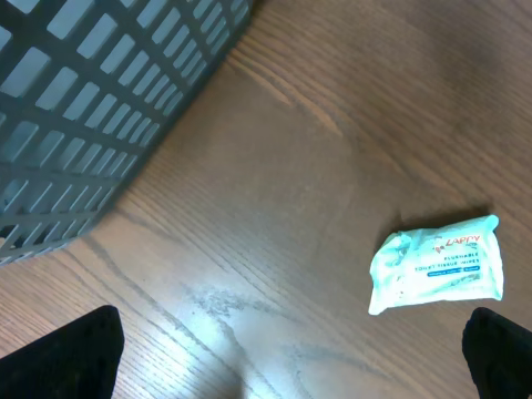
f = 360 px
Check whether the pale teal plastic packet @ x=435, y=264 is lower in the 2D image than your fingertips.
no

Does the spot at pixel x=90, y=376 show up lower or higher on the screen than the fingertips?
lower

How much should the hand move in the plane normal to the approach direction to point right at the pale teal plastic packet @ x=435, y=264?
right by 14cm, down by 13cm

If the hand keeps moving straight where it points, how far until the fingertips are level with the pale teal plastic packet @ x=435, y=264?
21cm

